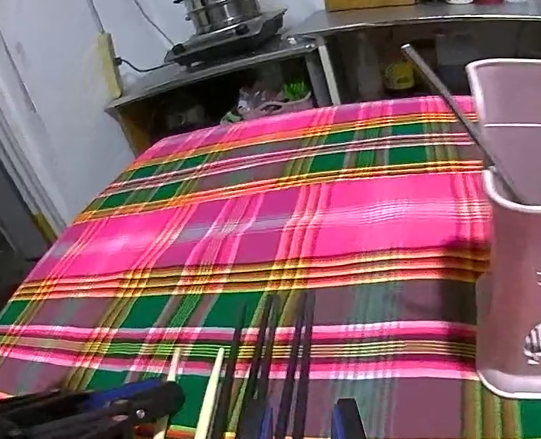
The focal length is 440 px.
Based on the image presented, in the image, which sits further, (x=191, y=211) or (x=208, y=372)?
(x=191, y=211)

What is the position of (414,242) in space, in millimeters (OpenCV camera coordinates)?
(102, 15, 298)

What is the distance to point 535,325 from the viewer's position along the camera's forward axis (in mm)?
157

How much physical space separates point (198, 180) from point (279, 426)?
0.349 meters

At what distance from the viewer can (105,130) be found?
55.64 inches

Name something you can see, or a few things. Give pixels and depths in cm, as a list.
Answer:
- black chopsticks (306, 356): 24.4 cm
- steel counter (371, 23): 107.6 cm

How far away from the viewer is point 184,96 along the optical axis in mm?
1535

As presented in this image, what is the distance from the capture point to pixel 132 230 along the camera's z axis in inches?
17.98

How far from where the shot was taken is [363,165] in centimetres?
41.7

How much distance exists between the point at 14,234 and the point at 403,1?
2029 millimetres

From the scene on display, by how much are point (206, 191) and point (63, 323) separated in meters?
0.208

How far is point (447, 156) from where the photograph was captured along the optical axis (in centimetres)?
39.0

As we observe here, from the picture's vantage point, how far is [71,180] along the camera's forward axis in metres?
1.309

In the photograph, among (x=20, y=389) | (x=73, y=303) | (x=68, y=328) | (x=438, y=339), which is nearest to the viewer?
(x=438, y=339)

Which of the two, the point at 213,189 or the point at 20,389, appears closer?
the point at 20,389

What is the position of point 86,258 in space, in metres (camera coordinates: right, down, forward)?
(-0.197, 0.035, 0.435)

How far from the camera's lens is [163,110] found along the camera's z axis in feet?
5.148

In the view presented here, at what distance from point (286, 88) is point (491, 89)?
1154 millimetres
